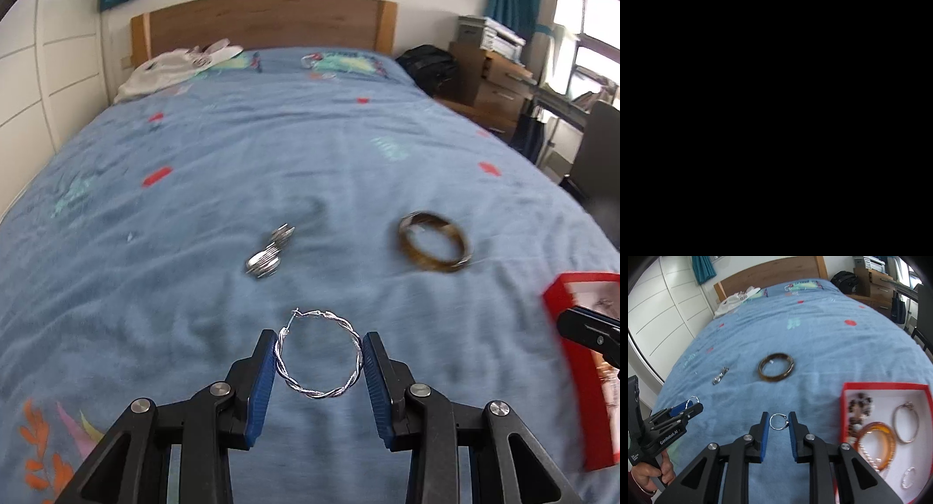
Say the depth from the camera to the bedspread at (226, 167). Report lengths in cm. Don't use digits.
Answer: Thirty-three centimetres
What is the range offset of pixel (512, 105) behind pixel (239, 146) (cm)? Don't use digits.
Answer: Eighty-five centimetres
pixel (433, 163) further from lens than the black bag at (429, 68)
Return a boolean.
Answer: False
